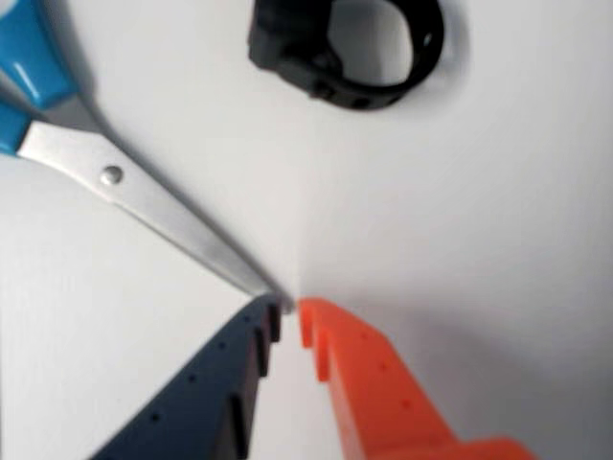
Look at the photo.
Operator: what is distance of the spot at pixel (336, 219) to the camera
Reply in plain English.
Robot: Approximately 20.2 cm.
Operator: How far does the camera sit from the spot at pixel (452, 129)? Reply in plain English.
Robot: 20.4 cm or so.
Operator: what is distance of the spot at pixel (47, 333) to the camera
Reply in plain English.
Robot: Depth: 19.3 cm.
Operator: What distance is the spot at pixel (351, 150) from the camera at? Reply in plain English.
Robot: The depth is 20.0 cm.
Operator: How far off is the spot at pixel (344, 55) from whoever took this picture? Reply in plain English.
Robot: I'd estimate 19.4 cm.
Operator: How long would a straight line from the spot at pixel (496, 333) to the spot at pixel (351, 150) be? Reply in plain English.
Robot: roughly 6.2 cm
